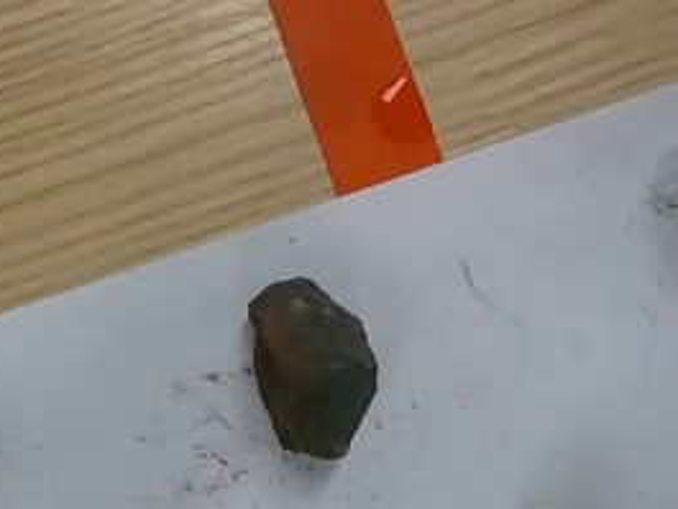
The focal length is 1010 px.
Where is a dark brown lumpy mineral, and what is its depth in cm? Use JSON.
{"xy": [310, 346], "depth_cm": 15.7}
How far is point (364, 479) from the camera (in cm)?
17.4
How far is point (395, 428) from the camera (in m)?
0.174
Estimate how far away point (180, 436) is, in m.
0.173
